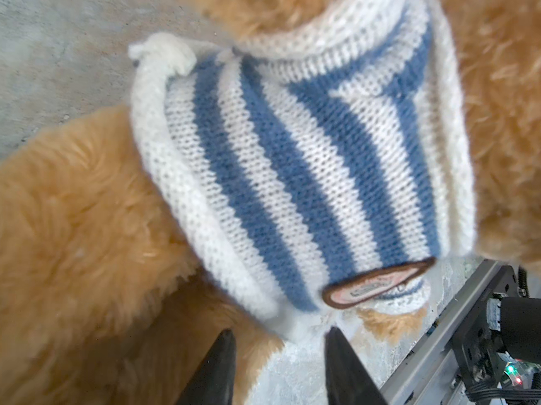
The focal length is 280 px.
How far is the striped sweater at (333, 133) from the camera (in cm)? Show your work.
True span ≈ 7.5 cm
Edges: (154, 180), (461, 100)
Span in pixels = sqrt((461 - 154)^2 + (180 - 100)^2) = 317 px
Depth = focal length * true span / span in pixels = 280 * 7.5 / 317 = 6.6 cm
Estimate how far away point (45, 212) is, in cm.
7.0
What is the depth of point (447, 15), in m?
0.069
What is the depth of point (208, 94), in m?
0.072
